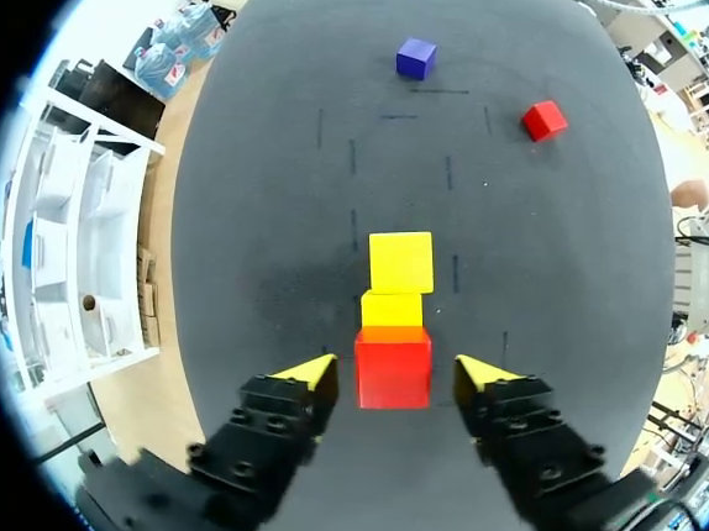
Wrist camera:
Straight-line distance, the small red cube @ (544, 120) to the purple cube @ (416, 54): 134 millimeters.
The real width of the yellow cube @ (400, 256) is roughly 30 millimeters.
